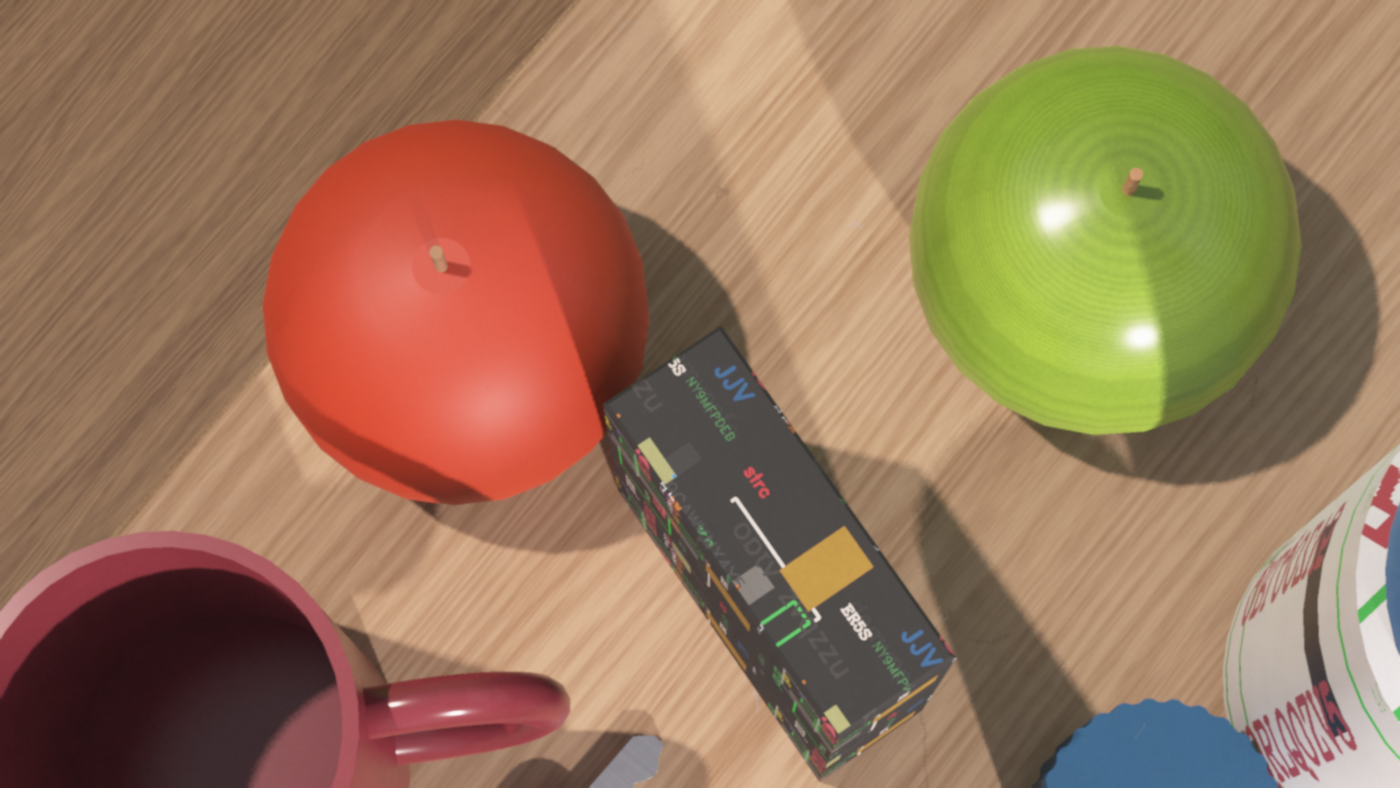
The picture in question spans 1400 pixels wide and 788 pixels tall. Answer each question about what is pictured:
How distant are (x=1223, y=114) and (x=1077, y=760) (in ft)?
0.432

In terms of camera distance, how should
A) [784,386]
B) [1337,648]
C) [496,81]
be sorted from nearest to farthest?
[1337,648], [784,386], [496,81]

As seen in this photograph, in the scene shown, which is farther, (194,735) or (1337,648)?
(194,735)

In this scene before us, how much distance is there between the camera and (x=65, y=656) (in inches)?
22.11

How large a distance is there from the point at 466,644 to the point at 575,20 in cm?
14.2

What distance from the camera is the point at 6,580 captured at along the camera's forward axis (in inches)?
48.32

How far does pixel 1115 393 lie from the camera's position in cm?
56.3

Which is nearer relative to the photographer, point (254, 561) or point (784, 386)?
point (254, 561)

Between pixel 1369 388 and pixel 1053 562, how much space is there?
0.079 m

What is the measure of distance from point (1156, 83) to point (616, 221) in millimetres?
111

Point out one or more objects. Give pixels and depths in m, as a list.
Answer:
- mug (223, 681): 0.601 m

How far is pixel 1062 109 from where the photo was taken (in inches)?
22.05

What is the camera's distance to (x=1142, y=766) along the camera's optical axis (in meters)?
0.570

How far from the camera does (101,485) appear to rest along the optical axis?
123.6cm

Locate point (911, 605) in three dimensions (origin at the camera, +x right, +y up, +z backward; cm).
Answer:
(3.8, -3.8, -51.9)

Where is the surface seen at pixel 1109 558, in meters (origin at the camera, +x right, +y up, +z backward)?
(0.088, -0.035, -0.610)

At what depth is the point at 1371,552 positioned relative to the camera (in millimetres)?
474

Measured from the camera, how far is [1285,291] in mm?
570
